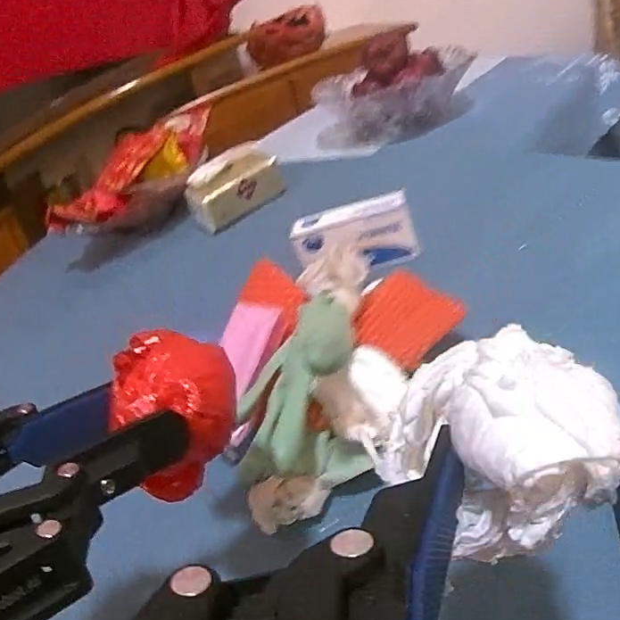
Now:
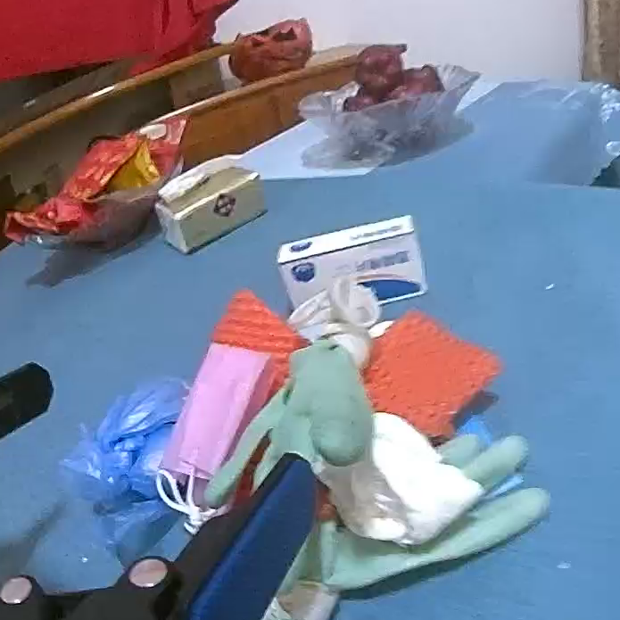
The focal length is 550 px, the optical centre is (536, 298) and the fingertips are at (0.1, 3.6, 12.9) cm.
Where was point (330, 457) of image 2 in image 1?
[320, 380]
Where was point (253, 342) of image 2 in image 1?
[271, 300]
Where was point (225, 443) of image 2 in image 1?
[247, 377]
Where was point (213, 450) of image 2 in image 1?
[238, 383]
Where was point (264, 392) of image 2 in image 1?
[278, 337]
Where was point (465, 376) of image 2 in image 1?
[436, 320]
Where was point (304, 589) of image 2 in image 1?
[302, 482]
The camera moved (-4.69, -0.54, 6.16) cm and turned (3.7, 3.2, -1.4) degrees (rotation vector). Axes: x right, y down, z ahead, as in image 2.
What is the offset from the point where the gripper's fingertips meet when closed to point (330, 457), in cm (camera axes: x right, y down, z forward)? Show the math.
In image 1: (320, 380)
Lens distortion: too large to triangulate
Estimated depth ≈ 15.1 cm
Right of the camera ≈ -6.2 cm
Down from the camera ≈ 4.7 cm
Offset = (right, down, depth) - fingertips = (-6.2, 4.7, 15.1) - (0.1, 3.6, 12.9) = (-6.3, 1.1, 2.2) cm
Would the fingertips close on that exact spot? no
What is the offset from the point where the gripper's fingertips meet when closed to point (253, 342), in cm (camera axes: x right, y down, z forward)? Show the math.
In image 1: (271, 300)
Lens distortion: too large to triangulate
Estimated depth ≈ 28.1 cm
Right of the camera ≈ -16.0 cm
Down from the camera ≈ 2.5 cm
Offset = (right, down, depth) - fingertips = (-16.0, 2.5, 28.1) - (0.1, 3.6, 12.9) = (-16.1, -1.1, 15.2) cm
Would the fingertips close on that exact spot? no
